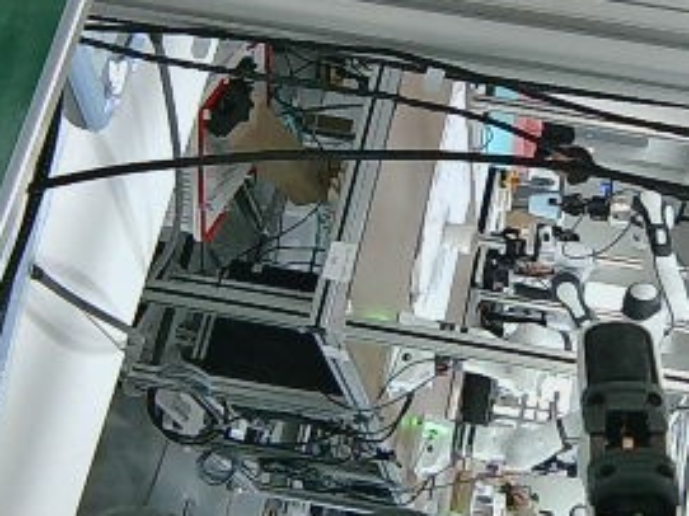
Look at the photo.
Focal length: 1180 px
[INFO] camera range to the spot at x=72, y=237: 1046 millimeters.
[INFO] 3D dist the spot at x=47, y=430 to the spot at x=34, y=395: 50 millimeters.
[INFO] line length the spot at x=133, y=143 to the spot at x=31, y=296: 175 millimeters.
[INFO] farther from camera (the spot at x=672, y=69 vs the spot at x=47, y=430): The spot at x=47, y=430.
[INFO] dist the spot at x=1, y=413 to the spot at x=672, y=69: 650 millimeters.
